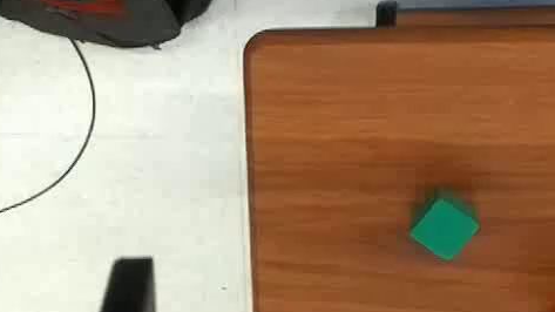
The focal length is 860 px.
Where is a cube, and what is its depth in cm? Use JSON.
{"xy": [447, 225], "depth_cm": 51.8}
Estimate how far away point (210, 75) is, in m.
1.377
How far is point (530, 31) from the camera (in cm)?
51.2
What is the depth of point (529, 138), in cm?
52.0
